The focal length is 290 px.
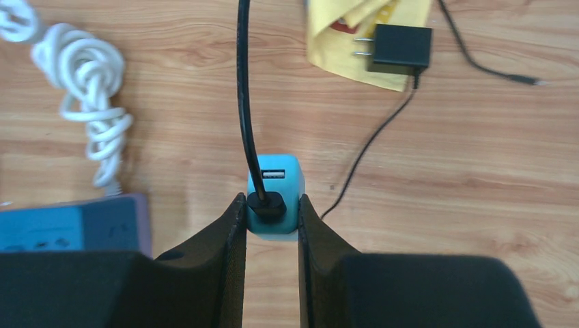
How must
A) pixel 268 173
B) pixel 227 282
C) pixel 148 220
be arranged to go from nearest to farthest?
pixel 227 282 → pixel 268 173 → pixel 148 220

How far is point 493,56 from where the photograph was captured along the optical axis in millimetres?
272

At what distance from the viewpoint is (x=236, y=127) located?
274mm

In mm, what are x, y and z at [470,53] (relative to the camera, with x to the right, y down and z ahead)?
(172, -101, 272)

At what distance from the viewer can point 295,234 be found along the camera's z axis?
141 millimetres

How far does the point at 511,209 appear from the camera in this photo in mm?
266

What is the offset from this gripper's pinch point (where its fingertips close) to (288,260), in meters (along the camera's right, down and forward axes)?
(0.007, 0.070, 0.120)

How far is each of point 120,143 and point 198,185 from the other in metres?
0.07

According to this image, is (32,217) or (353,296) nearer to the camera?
(353,296)

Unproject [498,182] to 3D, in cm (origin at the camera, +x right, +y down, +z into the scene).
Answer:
(19.5, 1.8, 26.7)

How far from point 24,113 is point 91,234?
0.18 m

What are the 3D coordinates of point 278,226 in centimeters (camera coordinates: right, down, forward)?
(-0.4, 2.9, 13.5)

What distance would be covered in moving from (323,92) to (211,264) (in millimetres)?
231

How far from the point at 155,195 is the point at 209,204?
52 mm

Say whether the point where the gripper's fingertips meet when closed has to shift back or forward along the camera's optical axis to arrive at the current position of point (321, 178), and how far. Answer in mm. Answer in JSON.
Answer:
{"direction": "forward", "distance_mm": 122}

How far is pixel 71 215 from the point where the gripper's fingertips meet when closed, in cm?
13.2

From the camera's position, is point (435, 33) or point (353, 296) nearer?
point (353, 296)

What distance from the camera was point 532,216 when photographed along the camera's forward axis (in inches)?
10.46

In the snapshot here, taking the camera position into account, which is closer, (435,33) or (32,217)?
(32,217)

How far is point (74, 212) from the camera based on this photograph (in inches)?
7.11

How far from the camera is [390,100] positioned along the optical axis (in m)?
0.27

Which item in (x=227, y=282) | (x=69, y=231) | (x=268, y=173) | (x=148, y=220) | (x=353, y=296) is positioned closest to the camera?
(x=353, y=296)

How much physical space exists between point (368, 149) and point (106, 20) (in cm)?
27.8

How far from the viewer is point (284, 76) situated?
27.4 centimetres

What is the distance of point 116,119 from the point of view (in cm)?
24.6

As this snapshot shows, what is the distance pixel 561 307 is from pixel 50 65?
485mm

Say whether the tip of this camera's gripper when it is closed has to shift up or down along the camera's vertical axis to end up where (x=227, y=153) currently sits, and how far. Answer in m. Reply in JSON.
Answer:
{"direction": "up", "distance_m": 0.028}
